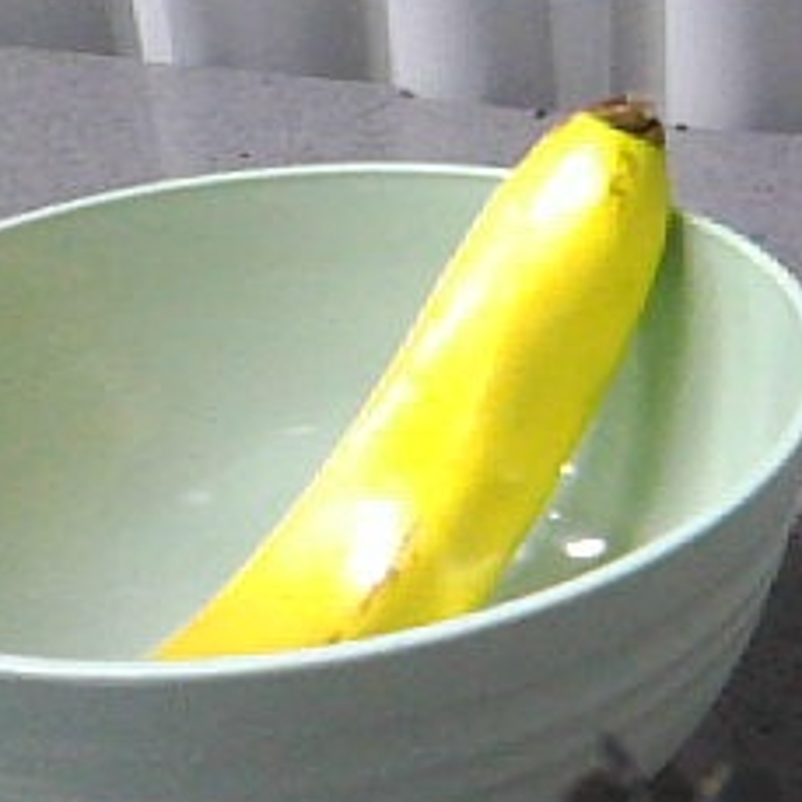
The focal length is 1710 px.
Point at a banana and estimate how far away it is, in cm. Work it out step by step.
Position in the image: (439, 478)
Edges: (387, 370), (551, 490)
Size in pixels = sqrt((551 - 387)^2 + (490 - 370)^2) = 203 px
Actual size: about 4.1 cm
Depth = focal length * actual size / size in pixels = 1710 * 4.1 / 203 = 34.5 cm
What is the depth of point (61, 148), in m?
0.708
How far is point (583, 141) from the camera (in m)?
0.351
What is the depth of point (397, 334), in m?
0.398
